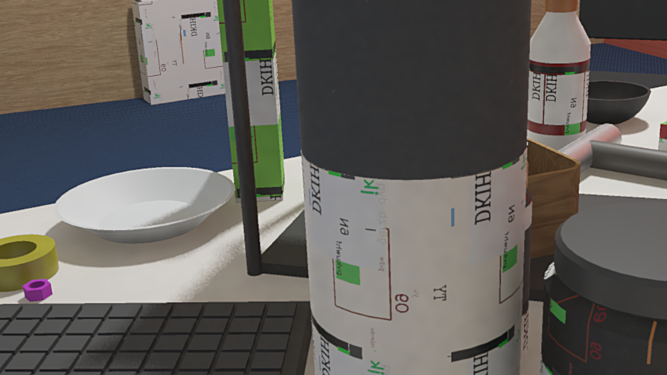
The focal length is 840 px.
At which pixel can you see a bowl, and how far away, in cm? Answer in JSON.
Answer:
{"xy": [615, 107], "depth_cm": 85.7}

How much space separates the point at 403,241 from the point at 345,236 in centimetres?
2.2

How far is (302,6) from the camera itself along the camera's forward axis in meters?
0.294

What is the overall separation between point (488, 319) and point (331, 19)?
4.96 inches

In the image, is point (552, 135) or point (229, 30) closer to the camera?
point (229, 30)

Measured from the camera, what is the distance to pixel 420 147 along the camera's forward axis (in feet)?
0.940

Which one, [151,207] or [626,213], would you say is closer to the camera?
[626,213]

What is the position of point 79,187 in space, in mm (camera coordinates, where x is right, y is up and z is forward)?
(-213, 0, 706)

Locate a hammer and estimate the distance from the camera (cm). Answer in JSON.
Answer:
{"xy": [616, 155], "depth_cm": 73.1}

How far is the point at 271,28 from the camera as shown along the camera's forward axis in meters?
0.676

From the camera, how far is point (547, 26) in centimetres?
78.9

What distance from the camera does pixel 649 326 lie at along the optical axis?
28.1cm

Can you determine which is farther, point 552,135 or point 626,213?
point 552,135

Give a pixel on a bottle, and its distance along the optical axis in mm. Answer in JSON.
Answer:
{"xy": [558, 77], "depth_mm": 789}

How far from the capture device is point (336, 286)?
0.320m

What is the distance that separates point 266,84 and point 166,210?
0.134 m

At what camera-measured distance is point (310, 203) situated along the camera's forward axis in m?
0.323

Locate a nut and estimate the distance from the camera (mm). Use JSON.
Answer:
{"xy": [37, 290], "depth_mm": 560}

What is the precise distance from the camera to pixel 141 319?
0.496m

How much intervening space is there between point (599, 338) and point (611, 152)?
47.7 cm

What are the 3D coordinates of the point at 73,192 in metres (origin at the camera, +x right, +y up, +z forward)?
(-0.215, -0.004, 0.698)
